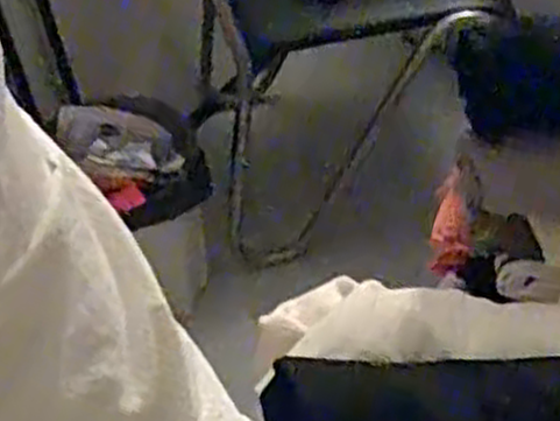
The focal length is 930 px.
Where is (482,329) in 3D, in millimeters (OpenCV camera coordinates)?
(150, 88, 688)

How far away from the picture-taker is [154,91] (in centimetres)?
151.9

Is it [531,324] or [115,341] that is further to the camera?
[531,324]

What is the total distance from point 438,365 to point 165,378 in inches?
14.58

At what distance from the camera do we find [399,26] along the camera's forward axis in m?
1.287

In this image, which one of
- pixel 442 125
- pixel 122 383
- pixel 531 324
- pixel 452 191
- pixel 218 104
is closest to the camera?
pixel 122 383

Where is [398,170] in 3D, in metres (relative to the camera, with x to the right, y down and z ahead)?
(0.180, -0.060, 1.402)

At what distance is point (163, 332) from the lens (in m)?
0.345

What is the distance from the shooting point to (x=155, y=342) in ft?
1.128

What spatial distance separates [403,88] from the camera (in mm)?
1337

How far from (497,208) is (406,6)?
572mm

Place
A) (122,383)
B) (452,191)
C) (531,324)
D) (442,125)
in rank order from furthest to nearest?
(442,125)
(452,191)
(531,324)
(122,383)

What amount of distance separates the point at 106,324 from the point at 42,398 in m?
0.031

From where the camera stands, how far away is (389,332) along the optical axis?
27.43 inches

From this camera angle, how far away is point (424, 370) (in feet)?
2.227

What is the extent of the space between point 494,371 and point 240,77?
2.773ft

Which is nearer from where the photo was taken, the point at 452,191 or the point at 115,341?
the point at 115,341

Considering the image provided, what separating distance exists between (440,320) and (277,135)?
794 mm

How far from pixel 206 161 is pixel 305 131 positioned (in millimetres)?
159

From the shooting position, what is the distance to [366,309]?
28.34 inches

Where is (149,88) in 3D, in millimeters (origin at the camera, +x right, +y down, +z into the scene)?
(-206, -197, 1511)

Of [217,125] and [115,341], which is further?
[217,125]

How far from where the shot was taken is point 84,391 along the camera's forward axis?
318 mm
